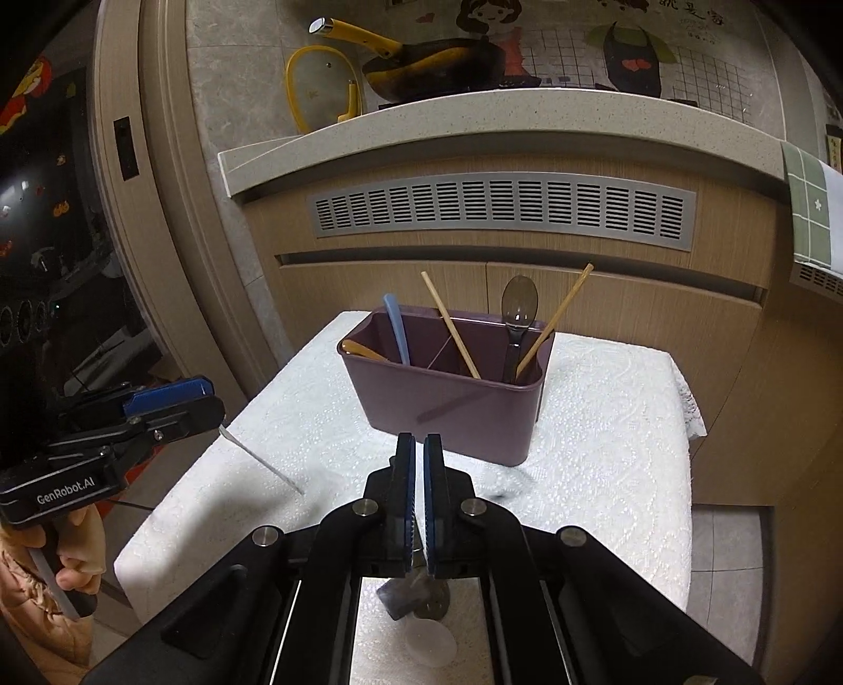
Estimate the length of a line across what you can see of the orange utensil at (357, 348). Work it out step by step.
Physical size ≈ 4.1 cm
Opposite edges: (340, 344), (380, 354)
Size in pixels = √((380 - 340)² + (354 - 344)²) = 41 px
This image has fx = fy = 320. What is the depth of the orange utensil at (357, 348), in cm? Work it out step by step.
Distance from the camera = focal length · physical size / size in pixels = 320 · 4.1 / 41 = 32.0 cm
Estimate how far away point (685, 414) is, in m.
0.34
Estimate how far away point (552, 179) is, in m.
0.33
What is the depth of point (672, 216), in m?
0.28
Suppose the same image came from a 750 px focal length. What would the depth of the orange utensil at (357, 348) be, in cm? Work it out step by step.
Distance from the camera = focal length · physical size / size in pixels = 750 · 4.1 / 41 = 75.0 cm
